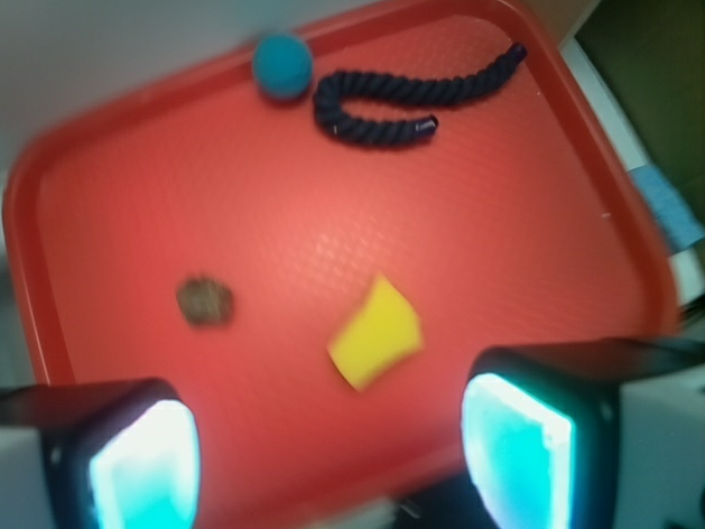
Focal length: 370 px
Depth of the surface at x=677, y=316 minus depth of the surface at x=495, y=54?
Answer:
Close to -3.8 centimetres.
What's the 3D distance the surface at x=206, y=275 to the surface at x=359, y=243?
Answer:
Approximately 10.2 centimetres.
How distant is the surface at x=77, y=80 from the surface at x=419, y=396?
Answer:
About 30.4 centimetres.
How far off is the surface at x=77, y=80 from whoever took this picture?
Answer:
Maybe 22.4 centimetres.
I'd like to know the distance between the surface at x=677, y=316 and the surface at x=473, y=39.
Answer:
Roughly 24.2 centimetres in a straight line.
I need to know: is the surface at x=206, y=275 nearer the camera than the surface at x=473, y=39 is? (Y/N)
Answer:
Y.
